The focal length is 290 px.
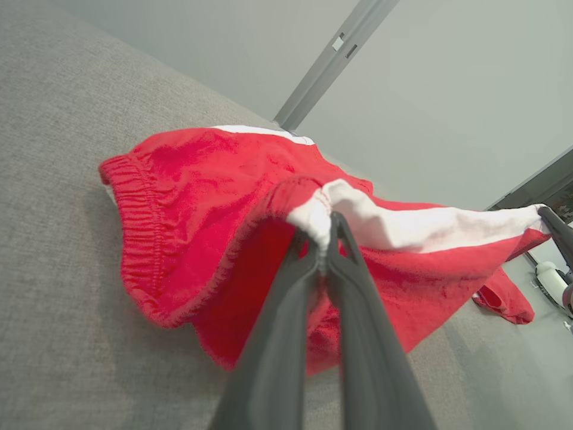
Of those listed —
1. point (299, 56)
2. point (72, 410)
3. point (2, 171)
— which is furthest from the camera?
point (299, 56)

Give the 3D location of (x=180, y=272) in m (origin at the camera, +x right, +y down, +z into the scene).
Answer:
(-0.053, 0.029, 0.154)

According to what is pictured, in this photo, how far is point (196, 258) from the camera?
0.16 meters

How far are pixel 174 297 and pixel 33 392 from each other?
6.1 cm

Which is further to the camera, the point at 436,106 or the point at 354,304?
the point at 436,106

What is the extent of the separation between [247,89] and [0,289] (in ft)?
2.12

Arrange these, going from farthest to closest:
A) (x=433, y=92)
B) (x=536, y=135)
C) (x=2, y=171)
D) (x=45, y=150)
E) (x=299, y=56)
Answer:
(x=536, y=135), (x=433, y=92), (x=299, y=56), (x=45, y=150), (x=2, y=171)

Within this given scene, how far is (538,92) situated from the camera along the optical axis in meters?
0.80

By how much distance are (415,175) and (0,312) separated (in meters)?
1.04

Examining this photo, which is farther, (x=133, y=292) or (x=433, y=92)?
(x=433, y=92)

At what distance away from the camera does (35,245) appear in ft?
0.48

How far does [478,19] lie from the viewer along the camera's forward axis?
0.63m

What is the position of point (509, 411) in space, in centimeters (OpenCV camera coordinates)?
(25.7, 22.9, 30.6)

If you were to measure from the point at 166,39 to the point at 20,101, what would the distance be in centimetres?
49.5

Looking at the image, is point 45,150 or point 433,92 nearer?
point 45,150

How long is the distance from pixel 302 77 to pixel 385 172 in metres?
0.44

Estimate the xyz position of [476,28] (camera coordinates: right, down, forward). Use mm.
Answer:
(471, -465, 645)

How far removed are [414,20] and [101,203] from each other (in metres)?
0.74

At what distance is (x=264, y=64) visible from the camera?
64.7cm

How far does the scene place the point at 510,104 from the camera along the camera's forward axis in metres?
0.82

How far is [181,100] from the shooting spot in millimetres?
298

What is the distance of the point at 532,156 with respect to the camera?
99.9 cm

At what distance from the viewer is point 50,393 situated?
0.393 ft
